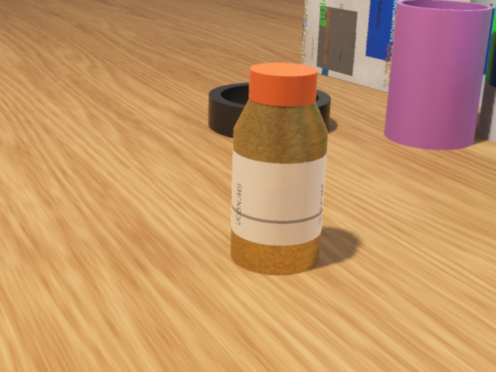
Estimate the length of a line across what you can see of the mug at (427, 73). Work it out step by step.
Real span ≈ 6.5 cm
Endpoints: (390, 70), (482, 79)
Span in the image = √((482 − 390)² + (79 − 70)²) = 92 px
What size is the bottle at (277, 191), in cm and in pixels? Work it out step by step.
Real span ≈ 9.6 cm
Endpoints: (274, 275), (283, 62)
Span in the image = √((283 − 274)² + (275 − 62)²) = 213 px
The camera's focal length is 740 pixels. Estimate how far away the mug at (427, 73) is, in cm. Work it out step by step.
Depth = focal length × real span ÷ span in the image = 740 × 6.5 ÷ 92 = 52.3 cm
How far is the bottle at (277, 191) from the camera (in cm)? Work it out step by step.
Depth = focal length × real span ÷ span in the image = 740 × 9.6 ÷ 213 = 33.4 cm
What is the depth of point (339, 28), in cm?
73.8
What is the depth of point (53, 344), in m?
0.279
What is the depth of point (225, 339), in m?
0.286
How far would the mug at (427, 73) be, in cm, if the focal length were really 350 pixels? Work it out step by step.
Depth = focal length × real span ÷ span in the image = 350 × 6.5 ÷ 92 = 24.7 cm
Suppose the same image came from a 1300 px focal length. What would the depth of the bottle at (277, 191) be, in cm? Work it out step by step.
Depth = focal length × real span ÷ span in the image = 1300 × 9.6 ÷ 213 = 58.6 cm
